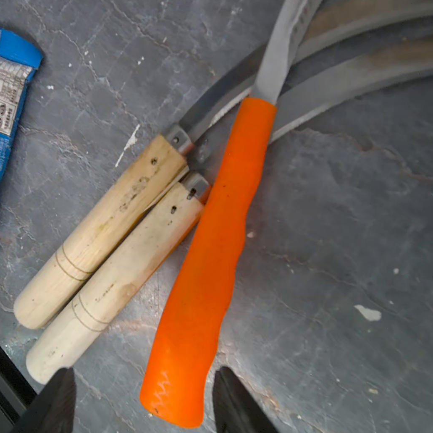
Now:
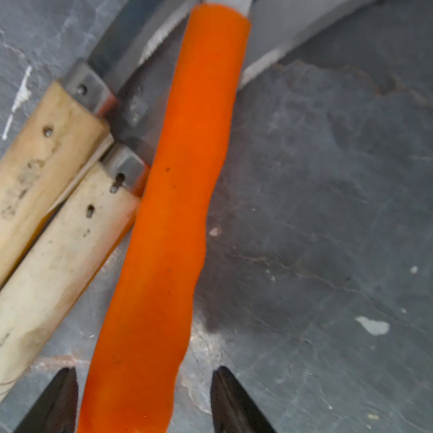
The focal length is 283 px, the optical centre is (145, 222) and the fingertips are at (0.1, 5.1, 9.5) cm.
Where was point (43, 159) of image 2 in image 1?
[148, 177]
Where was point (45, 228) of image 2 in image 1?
[142, 219]
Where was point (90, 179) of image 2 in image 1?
[174, 191]
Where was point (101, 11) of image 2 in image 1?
[186, 96]
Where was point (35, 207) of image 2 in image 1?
[138, 206]
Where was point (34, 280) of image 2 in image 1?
[133, 250]
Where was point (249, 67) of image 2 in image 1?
[276, 131]
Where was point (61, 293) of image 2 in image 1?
[149, 261]
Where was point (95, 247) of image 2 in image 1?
[174, 232]
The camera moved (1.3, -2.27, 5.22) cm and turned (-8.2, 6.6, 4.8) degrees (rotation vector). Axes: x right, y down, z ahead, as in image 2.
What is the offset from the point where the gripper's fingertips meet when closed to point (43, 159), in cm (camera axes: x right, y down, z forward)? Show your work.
In image 1: (148, 177)
Lens distortion: small
Corrected for the turn = (148, 177) rotated by (8.2, -6.6, -4.8) degrees = (109, 135)
Shift in x = 109 − 43 = 66 px
Pixels from centre = 109 − 145 = -36 px
Depth = (focal length × move right − pixels from centre × move ahead) / shift = (283 × 1.3 − (-36) × 5.22) / 66 = (367.9 − (-187.92)) / 66 = 555.82 / 66 = 8.4 cm
Right of the camera ≈ -3.0 cm
Down from the camera ≈ -1.7 cm
Offset = (right, down, depth) − fingertips = (-3.0, -1.7, 8.4) − (0.1, 5.1, 9.5) = (-3.1, -6.8, -1.1) cm
If I closed now, would that point be between the fingertips? no
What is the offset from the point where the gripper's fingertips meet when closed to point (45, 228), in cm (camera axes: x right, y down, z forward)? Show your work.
In image 1: (142, 219)
Lens distortion: small
Corrected for the turn = (142, 219) rotated by (8.2, -6.6, -4.8) degrees = (107, 180)
Shift in x = 107 − 45 = 62 px
Pixels from centre = 107 − 145 = -38 px
Depth = (focal length × move right − pixels from centre × move ahead) / shift = (283 × 1.3 − (-38) × 5.22) / 62 = (367.9 − (-198.36)) / 62 = 566.26 / 62 = 9.1 cm
Right of the camera = (x − centre x) × depth / focal length = (45 − 145) × 9.1 / 283 = -3.2 cm
Down from the camera = (y − centre y) × depth / focal length = (228 − 222) × 9.1 / 283 = 0.2 cm
Offset = (right, down, depth) − fingertips = (-3.2, 0.2, 9.1) − (0.1, 5.1, 9.5) = (-3.3, -4.9, -0.4) cm
If I closed now, would that point be between the fingertips? no
